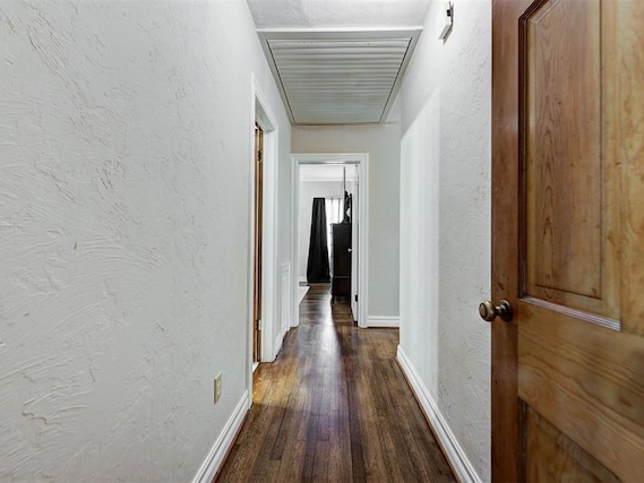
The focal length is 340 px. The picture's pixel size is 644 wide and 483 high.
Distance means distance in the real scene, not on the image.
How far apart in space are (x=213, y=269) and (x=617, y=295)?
1311 millimetres

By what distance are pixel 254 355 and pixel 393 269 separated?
1871mm

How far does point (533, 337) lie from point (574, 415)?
0.17 metres

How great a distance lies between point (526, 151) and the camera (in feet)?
2.72

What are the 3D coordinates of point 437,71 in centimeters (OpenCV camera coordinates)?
(62, -91, 183)

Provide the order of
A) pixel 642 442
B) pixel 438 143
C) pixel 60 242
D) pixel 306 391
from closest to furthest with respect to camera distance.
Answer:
1. pixel 642 442
2. pixel 60 242
3. pixel 438 143
4. pixel 306 391

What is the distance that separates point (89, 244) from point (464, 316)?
1.34 metres

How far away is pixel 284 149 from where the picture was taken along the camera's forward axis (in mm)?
3480

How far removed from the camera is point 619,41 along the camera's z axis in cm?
57

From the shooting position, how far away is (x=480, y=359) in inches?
50.4

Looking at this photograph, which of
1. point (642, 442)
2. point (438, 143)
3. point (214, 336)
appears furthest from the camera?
point (438, 143)

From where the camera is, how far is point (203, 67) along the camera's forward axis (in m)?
1.34

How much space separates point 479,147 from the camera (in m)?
1.30

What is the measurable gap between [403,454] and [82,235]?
167 cm

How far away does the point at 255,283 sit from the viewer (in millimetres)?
2756

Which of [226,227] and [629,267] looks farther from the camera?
[226,227]

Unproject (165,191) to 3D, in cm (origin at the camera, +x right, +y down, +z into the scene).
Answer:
(-47, -15, 105)

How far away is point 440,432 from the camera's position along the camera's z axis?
171 cm

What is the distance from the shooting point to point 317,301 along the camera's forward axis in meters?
5.72

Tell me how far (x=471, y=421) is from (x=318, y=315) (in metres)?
3.36

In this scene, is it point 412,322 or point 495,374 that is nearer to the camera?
point 495,374

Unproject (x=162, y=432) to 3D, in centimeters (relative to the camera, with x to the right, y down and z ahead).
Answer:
(-48, 58, 105)
